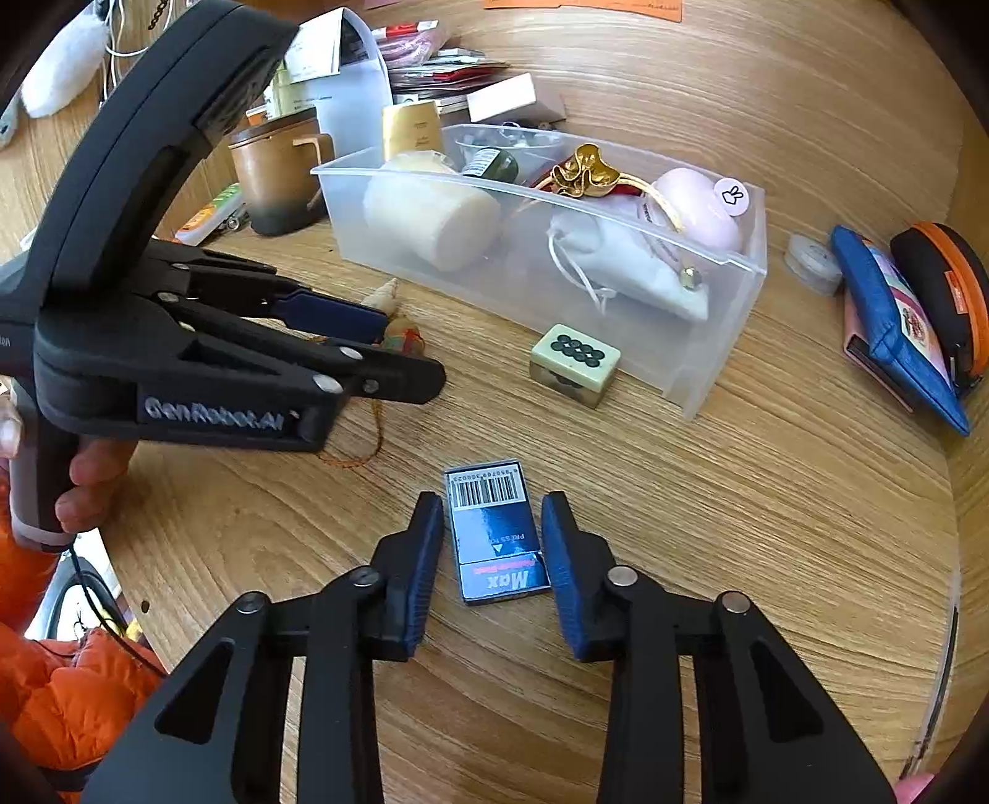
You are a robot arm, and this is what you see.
How far should the jaws open to grab the blue card?
[A] 1.8in
[B] 1.0in
Answer: B
Let me check the distance from the desk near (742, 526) to the blue card near (495, 532).
[A] 2.5in
[B] 3.8in
Answer: B
Give me the depth of the desk.
[A] 2.2in
[B] 4.6in
Answer: B
